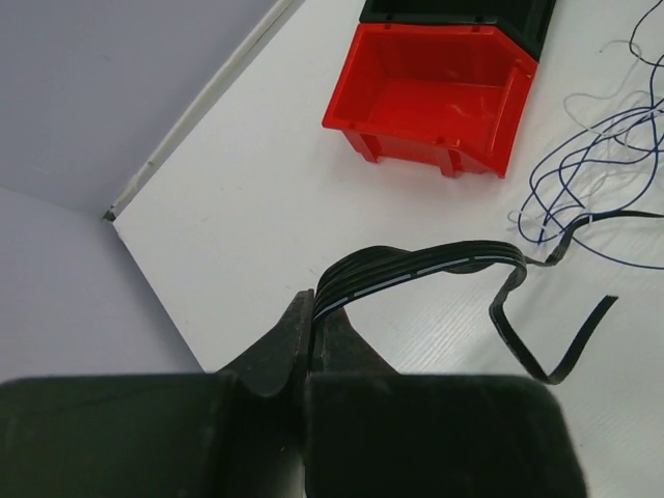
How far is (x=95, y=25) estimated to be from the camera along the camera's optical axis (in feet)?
1.49

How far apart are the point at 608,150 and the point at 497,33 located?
15.0cm

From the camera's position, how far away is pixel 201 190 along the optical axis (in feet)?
1.83

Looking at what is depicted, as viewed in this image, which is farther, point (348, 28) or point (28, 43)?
point (348, 28)

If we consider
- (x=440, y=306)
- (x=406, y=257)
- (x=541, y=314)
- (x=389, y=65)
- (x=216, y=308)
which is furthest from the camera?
(x=216, y=308)

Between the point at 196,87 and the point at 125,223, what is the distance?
22.8 cm

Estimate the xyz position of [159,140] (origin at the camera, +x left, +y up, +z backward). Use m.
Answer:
(0.267, 0.173, -0.612)

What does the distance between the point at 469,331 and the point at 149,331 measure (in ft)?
1.25

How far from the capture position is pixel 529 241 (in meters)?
0.39

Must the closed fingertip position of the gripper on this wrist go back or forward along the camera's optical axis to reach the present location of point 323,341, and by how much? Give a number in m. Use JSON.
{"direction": "back", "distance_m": 0.054}

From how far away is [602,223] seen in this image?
0.36m

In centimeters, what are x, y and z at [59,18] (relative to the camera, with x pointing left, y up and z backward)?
(29.4, 25.2, -42.9)

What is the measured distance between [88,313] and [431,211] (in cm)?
39.2

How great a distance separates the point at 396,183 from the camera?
0.45 metres

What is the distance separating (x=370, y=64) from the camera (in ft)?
1.44

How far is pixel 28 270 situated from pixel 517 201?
1.679 feet

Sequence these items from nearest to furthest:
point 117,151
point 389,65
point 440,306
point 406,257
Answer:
point 406,257 < point 440,306 < point 389,65 < point 117,151

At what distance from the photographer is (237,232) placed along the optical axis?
0.52m

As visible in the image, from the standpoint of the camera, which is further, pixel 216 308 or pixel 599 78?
pixel 216 308

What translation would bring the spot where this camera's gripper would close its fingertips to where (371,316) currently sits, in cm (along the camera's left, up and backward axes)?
(-4.5, -4.9, -27.7)

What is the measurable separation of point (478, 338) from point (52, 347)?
1.314ft

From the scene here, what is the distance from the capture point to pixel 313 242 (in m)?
0.47

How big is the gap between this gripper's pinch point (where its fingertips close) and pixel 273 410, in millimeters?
105

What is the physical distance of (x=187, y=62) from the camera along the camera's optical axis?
0.56 meters

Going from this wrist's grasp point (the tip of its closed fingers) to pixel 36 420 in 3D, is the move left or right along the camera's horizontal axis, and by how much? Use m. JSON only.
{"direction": "left", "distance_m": 0.017}

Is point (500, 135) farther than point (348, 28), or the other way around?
point (348, 28)

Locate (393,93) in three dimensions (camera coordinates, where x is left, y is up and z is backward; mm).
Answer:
(-68, 188, -472)
